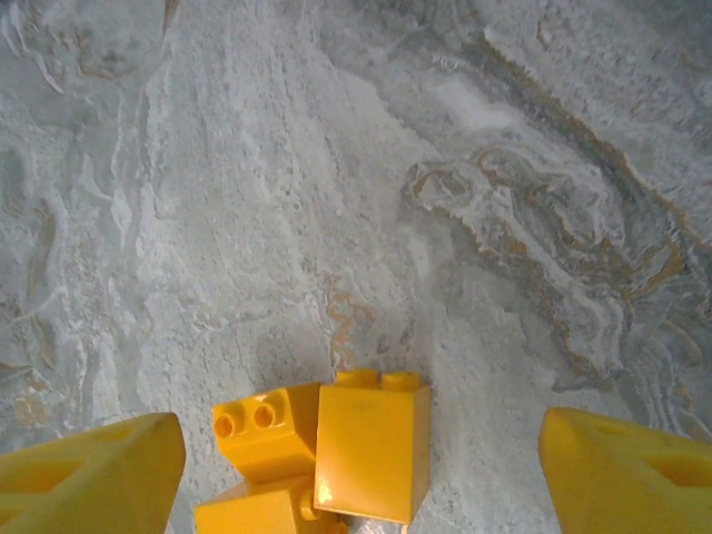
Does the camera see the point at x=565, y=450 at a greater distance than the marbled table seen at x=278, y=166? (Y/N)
N.

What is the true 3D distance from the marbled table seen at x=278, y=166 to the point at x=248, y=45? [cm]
7.1 cm.

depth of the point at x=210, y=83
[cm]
22.3 cm.

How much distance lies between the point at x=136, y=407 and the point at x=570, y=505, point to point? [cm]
19.0 cm.

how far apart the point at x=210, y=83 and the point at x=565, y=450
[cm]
22.3 cm.

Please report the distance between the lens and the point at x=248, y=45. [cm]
22.0 cm.

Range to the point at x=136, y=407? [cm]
20.3 cm.

